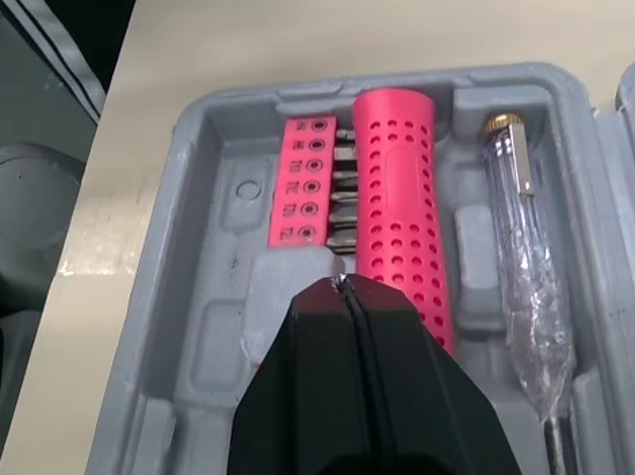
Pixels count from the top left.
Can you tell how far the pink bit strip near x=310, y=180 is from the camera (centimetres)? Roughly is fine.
Around 16 cm.
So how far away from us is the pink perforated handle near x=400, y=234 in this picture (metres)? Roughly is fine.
The depth is 0.14 m.
